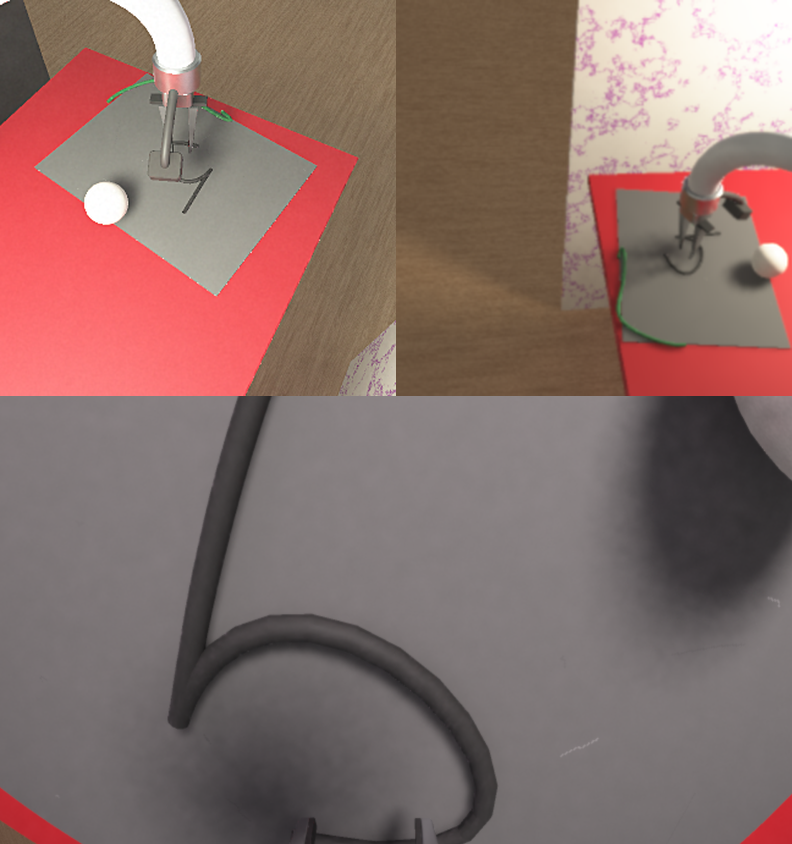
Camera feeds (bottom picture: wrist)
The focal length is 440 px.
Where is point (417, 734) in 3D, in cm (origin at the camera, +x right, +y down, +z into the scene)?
(0.6, 3.2, 11.9)

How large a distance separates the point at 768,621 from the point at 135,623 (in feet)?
0.607

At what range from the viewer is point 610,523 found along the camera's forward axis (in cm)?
9.3

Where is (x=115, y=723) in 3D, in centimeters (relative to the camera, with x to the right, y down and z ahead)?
(-9.0, 3.3, 12.0)

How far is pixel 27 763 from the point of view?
133 mm

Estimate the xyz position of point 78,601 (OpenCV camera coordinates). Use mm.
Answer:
(-90, -5, 102)

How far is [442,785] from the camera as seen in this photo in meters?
0.127

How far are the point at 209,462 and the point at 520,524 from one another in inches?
2.77

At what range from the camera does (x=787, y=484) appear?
0.086 metres

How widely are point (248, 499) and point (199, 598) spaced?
0.025 meters

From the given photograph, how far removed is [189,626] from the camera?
98 millimetres

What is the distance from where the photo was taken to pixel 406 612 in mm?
103

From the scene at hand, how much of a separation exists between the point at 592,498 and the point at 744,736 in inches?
4.45

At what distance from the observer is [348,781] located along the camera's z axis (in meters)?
0.126

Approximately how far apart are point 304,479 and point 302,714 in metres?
0.061

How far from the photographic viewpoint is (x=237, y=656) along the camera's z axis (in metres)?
0.102

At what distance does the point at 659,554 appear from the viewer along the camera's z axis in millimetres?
96
